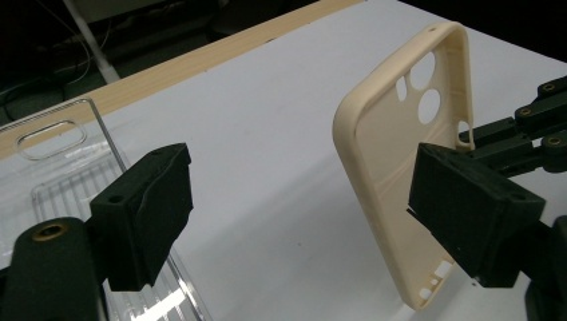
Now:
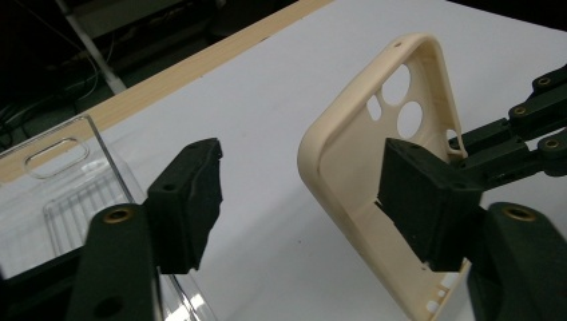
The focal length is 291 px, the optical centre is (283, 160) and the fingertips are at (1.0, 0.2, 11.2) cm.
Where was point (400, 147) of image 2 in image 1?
[438, 153]
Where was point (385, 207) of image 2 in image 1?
[419, 216]
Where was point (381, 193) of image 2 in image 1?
[414, 199]
